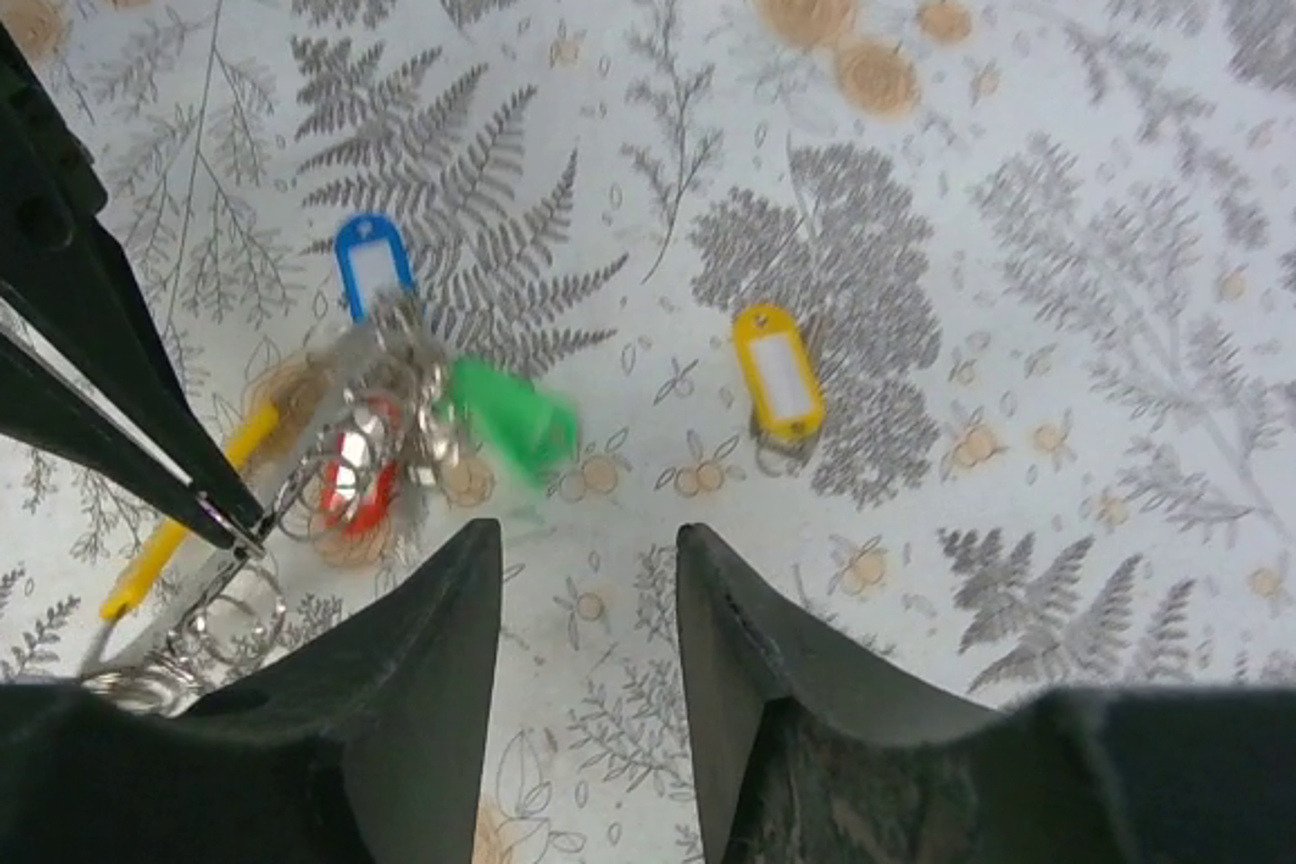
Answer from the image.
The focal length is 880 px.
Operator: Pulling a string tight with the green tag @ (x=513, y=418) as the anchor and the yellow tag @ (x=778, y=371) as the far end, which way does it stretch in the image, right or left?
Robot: Right
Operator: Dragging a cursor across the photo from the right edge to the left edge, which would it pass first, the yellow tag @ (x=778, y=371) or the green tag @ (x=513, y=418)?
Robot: The yellow tag
